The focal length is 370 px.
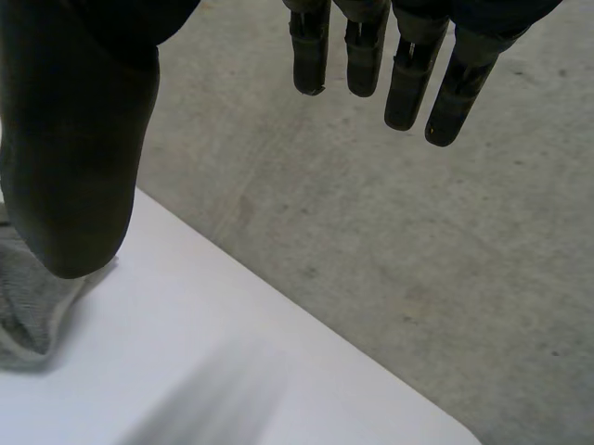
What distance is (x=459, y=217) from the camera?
2.116ft

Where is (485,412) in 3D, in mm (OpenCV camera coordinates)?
(355, 356, 669)

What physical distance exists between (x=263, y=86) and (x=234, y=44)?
10.3 cm

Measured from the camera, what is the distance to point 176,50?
0.749m

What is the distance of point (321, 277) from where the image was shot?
28.45 inches

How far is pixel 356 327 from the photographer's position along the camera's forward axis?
71.5 cm

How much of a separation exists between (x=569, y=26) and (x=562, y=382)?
0.593 metres

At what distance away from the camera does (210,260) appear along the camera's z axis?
695 mm

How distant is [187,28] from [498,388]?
3.004 ft

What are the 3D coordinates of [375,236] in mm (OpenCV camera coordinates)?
(153, 33, 687)

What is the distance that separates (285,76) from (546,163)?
0.481 meters

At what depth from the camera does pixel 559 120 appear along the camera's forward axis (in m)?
0.591

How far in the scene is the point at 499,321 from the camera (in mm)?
646

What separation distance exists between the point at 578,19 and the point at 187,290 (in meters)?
0.748

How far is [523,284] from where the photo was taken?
0.630 metres

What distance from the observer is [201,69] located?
0.740m

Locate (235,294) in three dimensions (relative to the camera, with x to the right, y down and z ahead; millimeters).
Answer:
(-103, 132, 646)

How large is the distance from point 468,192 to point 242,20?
53.3 centimetres
